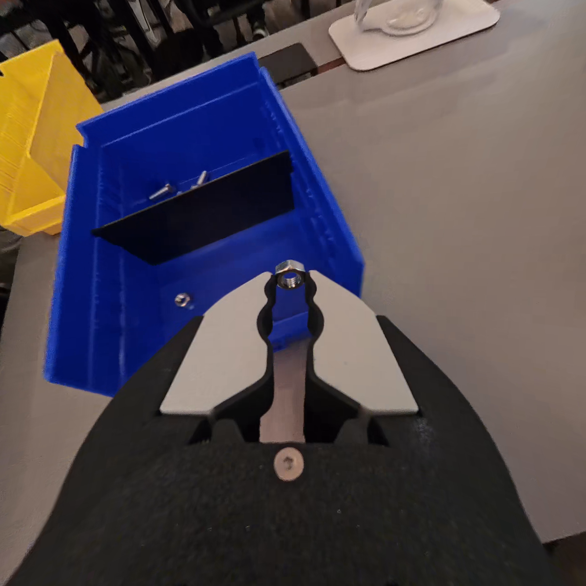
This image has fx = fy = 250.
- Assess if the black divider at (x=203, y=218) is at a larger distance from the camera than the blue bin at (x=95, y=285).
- Yes.
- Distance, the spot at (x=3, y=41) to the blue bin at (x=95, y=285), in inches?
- 200.0in.
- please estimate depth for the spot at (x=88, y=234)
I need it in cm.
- 22.6cm.
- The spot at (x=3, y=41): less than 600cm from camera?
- Yes.
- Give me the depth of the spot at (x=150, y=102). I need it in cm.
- 27.1cm.
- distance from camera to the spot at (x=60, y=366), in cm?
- 16.4cm.
